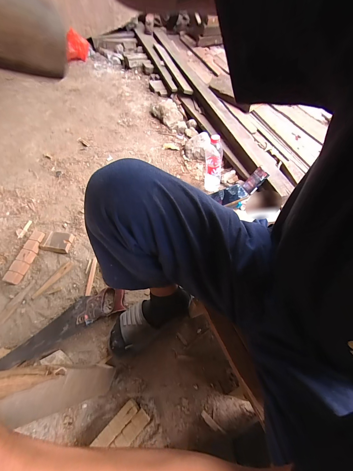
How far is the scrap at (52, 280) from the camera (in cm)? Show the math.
Edges: (32, 299), (72, 262)
Actual span ≈ 17.9 cm
Apparent span = √((72 − 32)² + (299 − 262)²) = 54 px
Focal length ≈ 220 px
Distance from the camera = focal length × actual span / apparent span = 220 × 17.9 / 54 = 72.9 cm
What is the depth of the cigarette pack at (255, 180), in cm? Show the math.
Edges: (264, 171), (245, 191)
Actual span ≈ 10.6 cm
Apparent span = √((264 − 245)² + (191 − 171)²) = 28 px
Distance from the camera = focal length × actual span / apparent span = 220 × 10.6 / 28 = 83.3 cm
